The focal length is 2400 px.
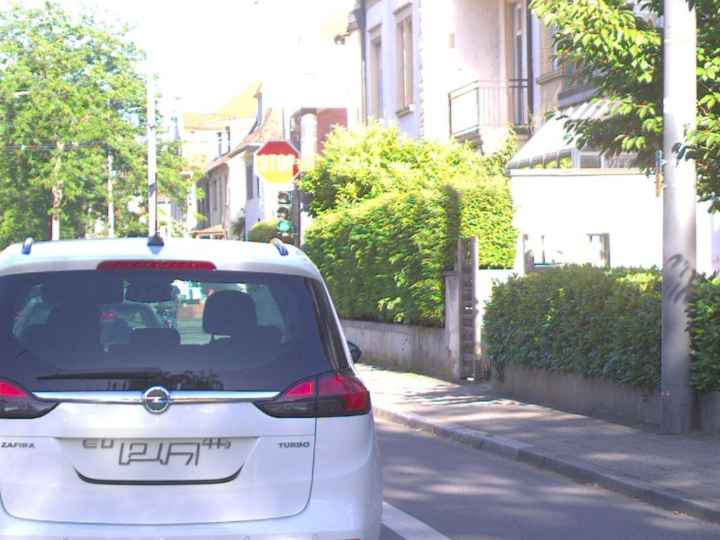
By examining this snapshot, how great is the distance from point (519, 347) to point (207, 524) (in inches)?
761

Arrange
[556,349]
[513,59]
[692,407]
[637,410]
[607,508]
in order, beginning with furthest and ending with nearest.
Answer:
[513,59]
[556,349]
[637,410]
[692,407]
[607,508]

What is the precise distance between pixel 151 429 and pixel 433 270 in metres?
24.9

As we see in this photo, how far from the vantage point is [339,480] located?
29.3 ft

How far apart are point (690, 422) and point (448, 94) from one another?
108ft

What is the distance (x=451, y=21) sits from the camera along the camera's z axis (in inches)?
2068

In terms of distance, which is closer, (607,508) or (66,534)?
(66,534)

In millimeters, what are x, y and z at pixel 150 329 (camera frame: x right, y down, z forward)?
(-772, 219, 8876)

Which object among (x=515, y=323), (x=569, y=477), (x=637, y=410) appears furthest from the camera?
(x=515, y=323)

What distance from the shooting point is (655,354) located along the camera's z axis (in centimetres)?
2189

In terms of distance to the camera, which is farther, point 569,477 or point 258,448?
point 569,477

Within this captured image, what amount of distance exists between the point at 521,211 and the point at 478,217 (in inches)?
22.4

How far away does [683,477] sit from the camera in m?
16.8

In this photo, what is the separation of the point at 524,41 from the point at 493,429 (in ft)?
98.7

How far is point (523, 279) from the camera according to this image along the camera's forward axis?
90.4 ft

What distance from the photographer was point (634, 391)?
2302cm

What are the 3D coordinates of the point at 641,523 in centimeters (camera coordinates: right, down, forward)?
(172, 153, 1455)

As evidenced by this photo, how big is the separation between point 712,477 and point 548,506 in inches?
60.5

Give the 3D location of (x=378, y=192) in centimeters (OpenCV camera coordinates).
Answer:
(32, -135, 4222)

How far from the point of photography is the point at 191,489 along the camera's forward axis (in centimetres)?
878

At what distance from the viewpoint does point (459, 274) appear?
104 ft

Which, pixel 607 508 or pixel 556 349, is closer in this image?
pixel 607 508

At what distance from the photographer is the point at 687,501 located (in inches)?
613
